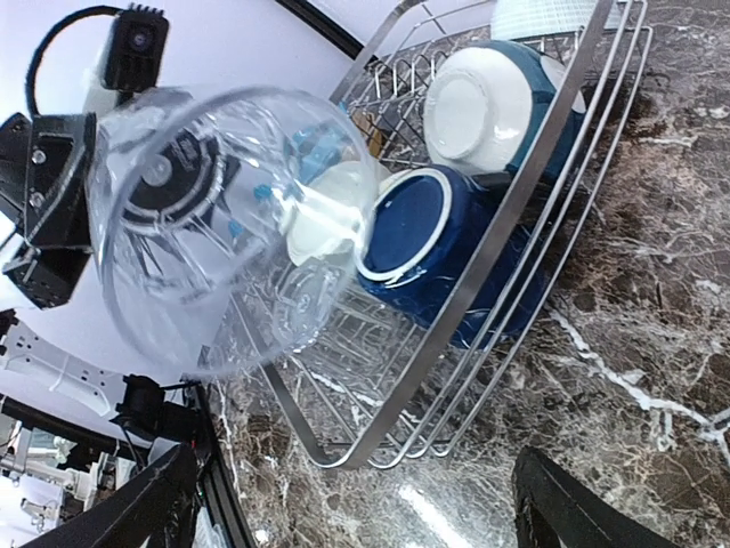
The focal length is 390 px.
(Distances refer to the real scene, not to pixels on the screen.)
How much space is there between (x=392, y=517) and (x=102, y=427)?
2.466 feet

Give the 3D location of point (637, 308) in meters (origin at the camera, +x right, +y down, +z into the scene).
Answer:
(0.165, 0.020, 0.187)

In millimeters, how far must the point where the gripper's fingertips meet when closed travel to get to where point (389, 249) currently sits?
132

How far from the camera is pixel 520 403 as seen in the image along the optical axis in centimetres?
22.3

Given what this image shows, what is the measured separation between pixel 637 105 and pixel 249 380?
542mm

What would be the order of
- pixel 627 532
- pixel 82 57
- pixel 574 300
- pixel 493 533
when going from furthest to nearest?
1. pixel 82 57
2. pixel 574 300
3. pixel 493 533
4. pixel 627 532

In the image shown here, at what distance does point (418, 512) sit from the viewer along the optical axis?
0.783 ft

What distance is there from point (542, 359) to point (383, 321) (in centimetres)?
16.0

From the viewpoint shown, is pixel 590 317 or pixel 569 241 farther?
pixel 569 241

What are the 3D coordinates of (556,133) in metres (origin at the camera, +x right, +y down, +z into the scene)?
(0.094, -0.066, 0.158)

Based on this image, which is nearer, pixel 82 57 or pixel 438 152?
pixel 438 152

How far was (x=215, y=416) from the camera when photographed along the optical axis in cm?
55.6

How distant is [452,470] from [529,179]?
19.1 centimetres

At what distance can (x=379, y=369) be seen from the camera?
1.096 ft

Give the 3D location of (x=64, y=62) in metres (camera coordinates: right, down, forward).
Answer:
(-0.522, -0.382, 0.496)

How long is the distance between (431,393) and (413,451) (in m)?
0.046

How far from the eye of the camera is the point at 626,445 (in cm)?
16.0

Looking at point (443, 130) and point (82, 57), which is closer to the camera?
point (443, 130)

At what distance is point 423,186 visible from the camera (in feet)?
0.681

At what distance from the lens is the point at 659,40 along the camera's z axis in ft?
0.734

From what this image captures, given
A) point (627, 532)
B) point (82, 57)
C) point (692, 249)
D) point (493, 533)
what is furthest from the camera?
point (82, 57)

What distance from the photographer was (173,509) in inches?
3.07

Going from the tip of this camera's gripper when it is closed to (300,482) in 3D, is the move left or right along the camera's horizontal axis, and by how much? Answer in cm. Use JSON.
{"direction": "left", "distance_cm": 5.3}

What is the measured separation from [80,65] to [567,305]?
0.798 meters

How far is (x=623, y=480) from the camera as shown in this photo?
15.2cm

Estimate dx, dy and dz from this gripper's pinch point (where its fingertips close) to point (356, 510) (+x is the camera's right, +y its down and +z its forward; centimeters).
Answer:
(0.1, 13.9, 18.5)

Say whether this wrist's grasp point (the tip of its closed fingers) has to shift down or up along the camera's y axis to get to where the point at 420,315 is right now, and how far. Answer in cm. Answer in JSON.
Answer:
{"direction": "up", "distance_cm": 3.0}
